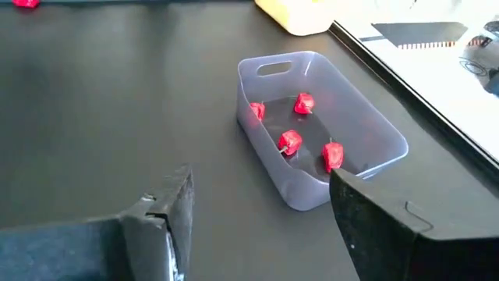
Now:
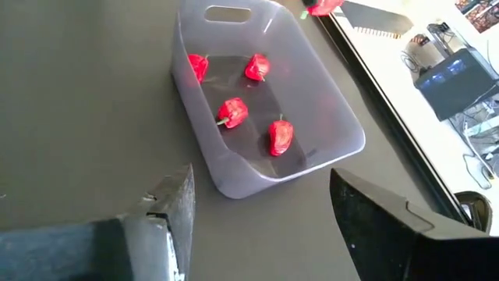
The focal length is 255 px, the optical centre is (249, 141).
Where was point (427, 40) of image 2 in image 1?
[489, 39]
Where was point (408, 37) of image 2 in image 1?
[463, 41]
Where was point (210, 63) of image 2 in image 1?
[266, 107]
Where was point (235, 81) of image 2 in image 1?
[288, 117]
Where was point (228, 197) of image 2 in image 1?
[297, 210]
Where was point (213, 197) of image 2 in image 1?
[282, 211]
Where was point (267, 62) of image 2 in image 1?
[311, 98]
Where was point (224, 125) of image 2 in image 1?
[284, 153]
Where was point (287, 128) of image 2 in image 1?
[337, 148]
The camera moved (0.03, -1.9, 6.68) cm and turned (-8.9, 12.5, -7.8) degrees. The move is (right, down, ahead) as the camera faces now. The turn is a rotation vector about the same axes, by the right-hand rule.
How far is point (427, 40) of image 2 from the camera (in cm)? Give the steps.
Match in image 1: (489, 39)
Lens distortion: small
Without the rotation = (489, 39) rotated by (8.9, -12.5, 7.8) degrees = (423, 39)
Shift in x = 423 - 427 = -4 px, too small to triangulate
Estimated depth ≈ 324.1 cm
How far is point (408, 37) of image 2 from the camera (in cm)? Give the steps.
Match in image 1: (463, 41)
Lens distortion: small
Without the rotation = (463, 41) rotated by (8.9, -12.5, 7.8) degrees = (404, 36)
Shift in x = 404 - 408 = -4 px, too small to triangulate
Estimated depth ≈ 337.7 cm
